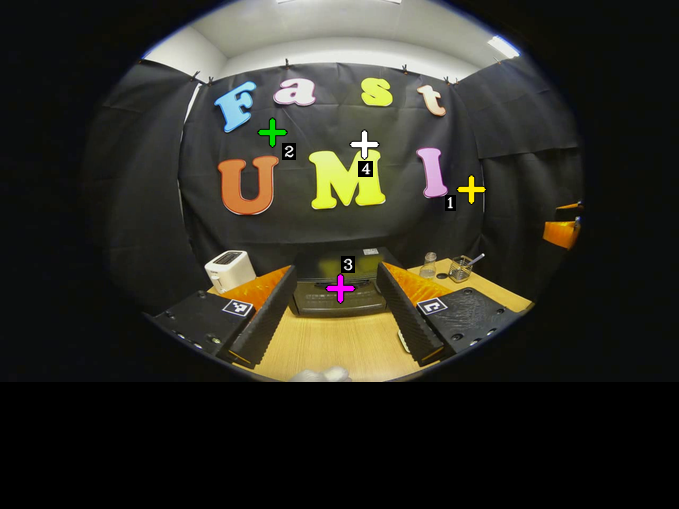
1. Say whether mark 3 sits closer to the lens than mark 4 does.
yes
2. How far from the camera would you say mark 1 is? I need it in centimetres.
approx. 76.5 cm
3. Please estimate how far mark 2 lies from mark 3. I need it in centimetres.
approx. 78.3 cm
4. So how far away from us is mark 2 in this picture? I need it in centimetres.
approx. 73.2 cm
